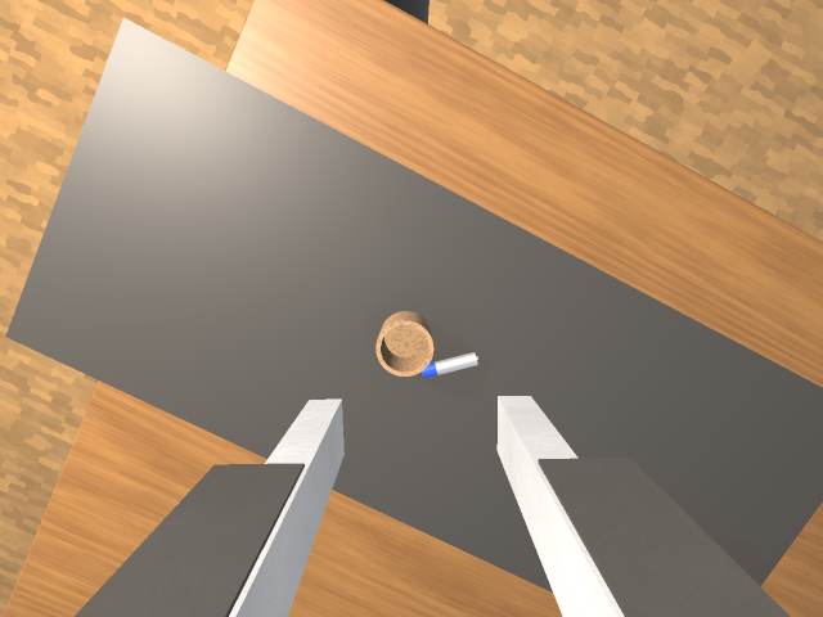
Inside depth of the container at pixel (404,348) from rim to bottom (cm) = 4
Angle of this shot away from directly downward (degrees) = 10
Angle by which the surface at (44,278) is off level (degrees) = 0
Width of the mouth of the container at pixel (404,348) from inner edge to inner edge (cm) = 3
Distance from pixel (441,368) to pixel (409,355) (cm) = 3
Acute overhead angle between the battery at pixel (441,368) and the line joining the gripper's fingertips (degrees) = 13
